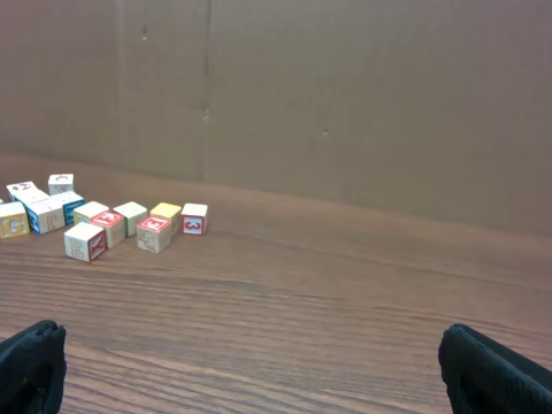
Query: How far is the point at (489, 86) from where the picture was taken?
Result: ~53.5 cm
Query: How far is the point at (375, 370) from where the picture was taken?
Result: ~32.1 cm
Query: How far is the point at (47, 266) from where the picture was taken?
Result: ~38.6 cm
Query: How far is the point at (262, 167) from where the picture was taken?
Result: ~61.9 cm
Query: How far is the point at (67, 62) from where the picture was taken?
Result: ~58.3 cm
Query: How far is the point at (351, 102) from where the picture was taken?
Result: ~56.2 cm
